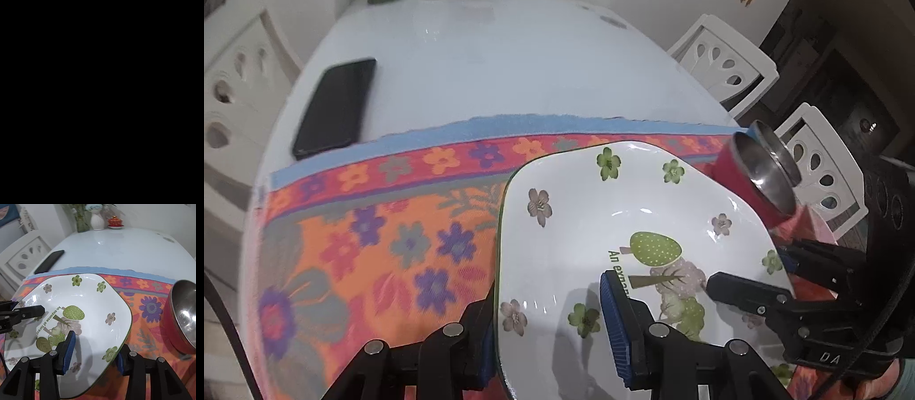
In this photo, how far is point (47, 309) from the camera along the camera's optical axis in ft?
0.513

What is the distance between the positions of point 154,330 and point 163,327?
2.0 centimetres

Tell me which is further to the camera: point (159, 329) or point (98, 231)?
point (98, 231)

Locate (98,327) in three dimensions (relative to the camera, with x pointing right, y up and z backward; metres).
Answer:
(0.000, -0.034, -0.130)

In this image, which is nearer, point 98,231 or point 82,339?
point 82,339

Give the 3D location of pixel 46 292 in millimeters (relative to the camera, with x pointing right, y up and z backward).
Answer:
(-95, 19, -167)

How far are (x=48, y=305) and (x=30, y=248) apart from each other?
1.645 feet

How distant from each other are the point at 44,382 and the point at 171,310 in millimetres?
146

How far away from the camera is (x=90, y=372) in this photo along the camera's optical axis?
0.090 m

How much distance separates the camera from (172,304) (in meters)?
0.100

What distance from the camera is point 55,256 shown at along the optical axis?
0.361 m

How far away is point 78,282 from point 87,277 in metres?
0.018

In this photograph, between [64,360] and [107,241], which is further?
[107,241]

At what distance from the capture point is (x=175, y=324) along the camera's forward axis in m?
0.089

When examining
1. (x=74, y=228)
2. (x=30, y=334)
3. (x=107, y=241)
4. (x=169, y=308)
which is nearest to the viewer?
(x=169, y=308)

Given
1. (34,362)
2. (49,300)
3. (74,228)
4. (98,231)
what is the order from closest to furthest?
1. (34,362)
2. (49,300)
3. (98,231)
4. (74,228)

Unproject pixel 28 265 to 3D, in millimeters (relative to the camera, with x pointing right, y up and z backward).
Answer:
(-364, 206, -411)

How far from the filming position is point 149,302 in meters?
0.176

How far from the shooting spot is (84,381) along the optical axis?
81mm

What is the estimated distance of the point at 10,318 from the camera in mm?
90

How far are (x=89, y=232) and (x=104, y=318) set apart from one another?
67.5 cm

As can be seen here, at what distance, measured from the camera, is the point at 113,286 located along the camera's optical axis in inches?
8.22

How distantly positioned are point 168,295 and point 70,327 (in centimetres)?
15.4
